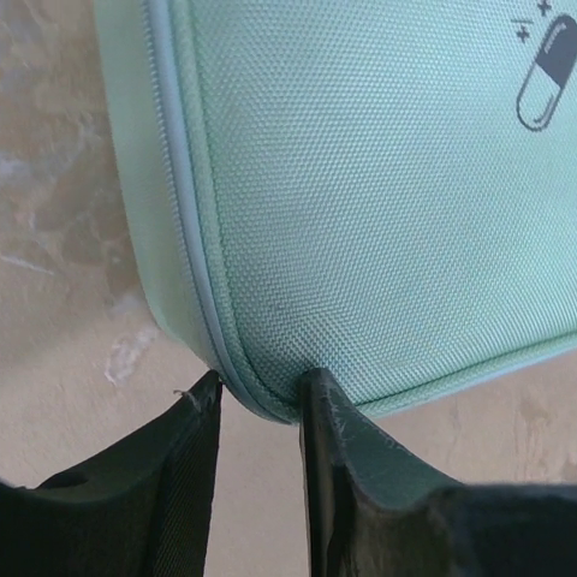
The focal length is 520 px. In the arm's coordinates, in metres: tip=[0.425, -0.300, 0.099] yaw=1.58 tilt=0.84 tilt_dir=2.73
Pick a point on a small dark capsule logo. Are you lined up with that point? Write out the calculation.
Small dark capsule logo: pixel (549, 72)
Where the gripper would land if it went straight down: (270, 380)
Offset right in the image ~ 0.098 m
Offset up in the image ~ 0.097 m
Image right, in the arm's axes = (cos(yaw), sin(yaw)) = (cos(1.58), sin(1.58)) = (-0.009, 1.000)
Image up, in the arm's axes = (-sin(yaw), cos(yaw)) = (-1.000, -0.009)
Move = offset right * image right + offset up * image up = 0.098 * (-0.009, 1.000) + 0.097 * (-1.000, -0.009) = (-0.098, 0.097) m
New position = tip + move = (0.425, -0.300) + (-0.098, 0.097) = (0.327, -0.203) m
Length of the move = sqrt((-0.098)**2 + 0.097**2) = 0.138 m
Lined up (within 0.02 m)? 0.138 >= 0.02, so no
